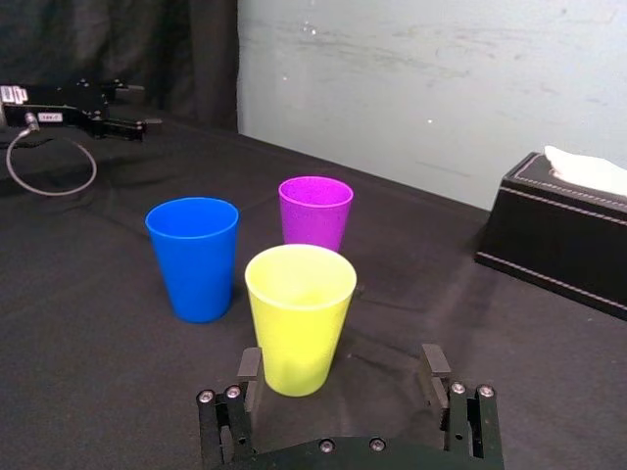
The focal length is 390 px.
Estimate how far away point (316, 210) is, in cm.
30.6
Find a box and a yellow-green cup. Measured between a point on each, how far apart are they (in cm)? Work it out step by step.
Box: pixel (563, 246), depth ~ 34.8 cm
Yellow-green cup: pixel (299, 317), depth ~ 19.9 cm
Difference across the image ~ 23.6 cm
Depth difference = 34.8 - 19.9 = 14.9 cm
Distance = sqrt(difference across the image**2 + depth difference**2) = sqrt(23.6**2 + 14.9**2) = 27.9 cm
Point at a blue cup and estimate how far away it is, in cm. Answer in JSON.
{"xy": [194, 257], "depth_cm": 25.7}
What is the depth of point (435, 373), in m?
0.16
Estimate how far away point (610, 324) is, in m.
0.34
